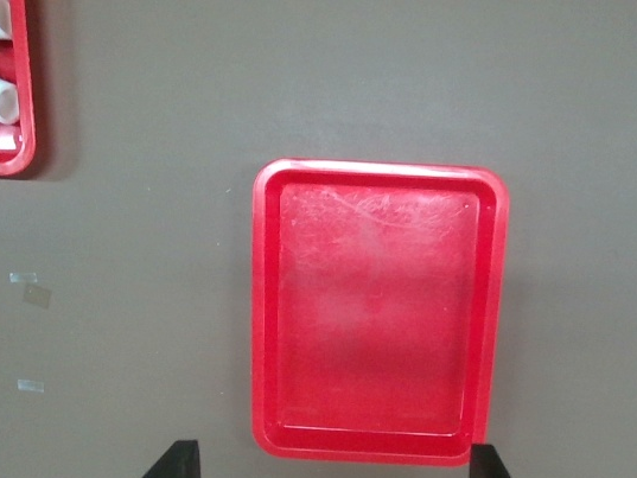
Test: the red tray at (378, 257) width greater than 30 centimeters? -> no
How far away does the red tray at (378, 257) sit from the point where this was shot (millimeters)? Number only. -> 510
